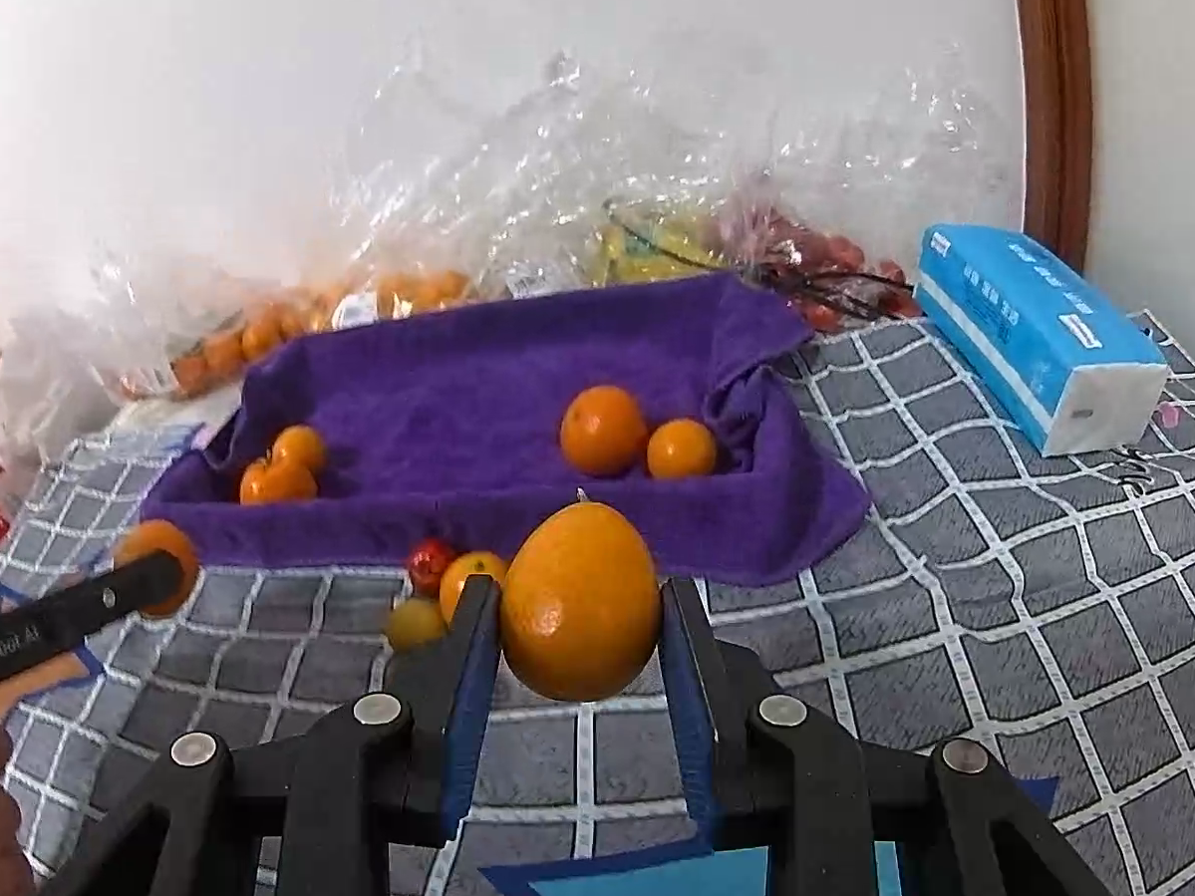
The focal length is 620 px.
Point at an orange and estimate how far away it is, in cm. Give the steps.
Position in the image: (604, 428)
Edges: (559, 431), (647, 431)
Apparent size = 647 - 559 = 88 px
Actual size ~ 4.1 cm
Distance = focal length * actual size / apparent size = 620 * 4.1 / 88 = 28.9 cm
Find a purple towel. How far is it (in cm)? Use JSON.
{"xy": [438, 414], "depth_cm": 37.3}
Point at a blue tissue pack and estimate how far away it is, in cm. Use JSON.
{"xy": [1063, 360], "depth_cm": 21.2}
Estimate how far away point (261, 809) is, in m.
0.061
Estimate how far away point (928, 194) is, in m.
0.409
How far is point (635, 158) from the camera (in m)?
0.384
